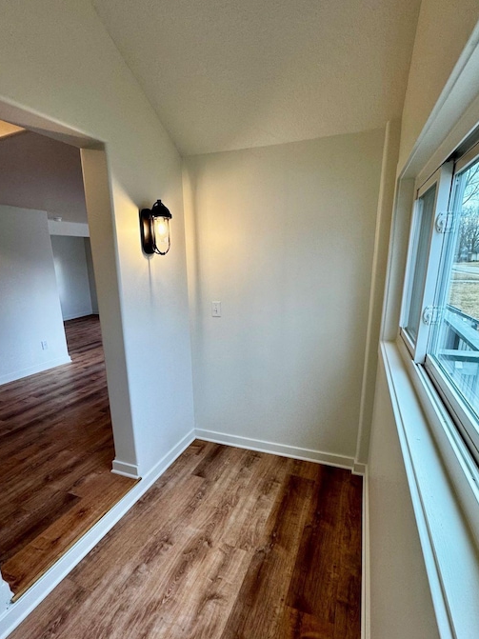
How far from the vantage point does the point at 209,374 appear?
2.77 metres

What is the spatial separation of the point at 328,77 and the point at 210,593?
106 inches

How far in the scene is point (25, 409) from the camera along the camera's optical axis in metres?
3.45

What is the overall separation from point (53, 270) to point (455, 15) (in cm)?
519

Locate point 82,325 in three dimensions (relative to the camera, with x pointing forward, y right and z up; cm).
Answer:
(827, -408, -19)

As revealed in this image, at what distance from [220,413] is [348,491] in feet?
3.75

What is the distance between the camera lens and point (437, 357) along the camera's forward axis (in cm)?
143

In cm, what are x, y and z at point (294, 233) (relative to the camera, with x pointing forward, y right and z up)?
(234, 37, 57)

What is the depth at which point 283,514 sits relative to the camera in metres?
1.99

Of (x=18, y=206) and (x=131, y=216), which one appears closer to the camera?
(x=131, y=216)

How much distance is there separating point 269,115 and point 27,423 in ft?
11.2

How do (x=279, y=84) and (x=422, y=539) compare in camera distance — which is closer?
(x=422, y=539)

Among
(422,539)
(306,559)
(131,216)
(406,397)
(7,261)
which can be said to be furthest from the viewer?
(7,261)

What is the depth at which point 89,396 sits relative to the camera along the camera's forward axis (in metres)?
3.77

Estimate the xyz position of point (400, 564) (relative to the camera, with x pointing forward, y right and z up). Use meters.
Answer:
(0.89, 0.45, -0.69)

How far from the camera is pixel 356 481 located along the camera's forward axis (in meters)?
2.33

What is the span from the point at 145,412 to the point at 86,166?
1.59 meters

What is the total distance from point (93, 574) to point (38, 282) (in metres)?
4.18

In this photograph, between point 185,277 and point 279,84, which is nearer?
point 279,84

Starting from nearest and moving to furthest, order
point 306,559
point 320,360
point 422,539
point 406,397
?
point 422,539
point 406,397
point 306,559
point 320,360

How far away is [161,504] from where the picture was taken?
6.82 feet

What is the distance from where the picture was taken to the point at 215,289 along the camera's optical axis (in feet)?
8.55

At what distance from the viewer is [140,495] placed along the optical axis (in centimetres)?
215
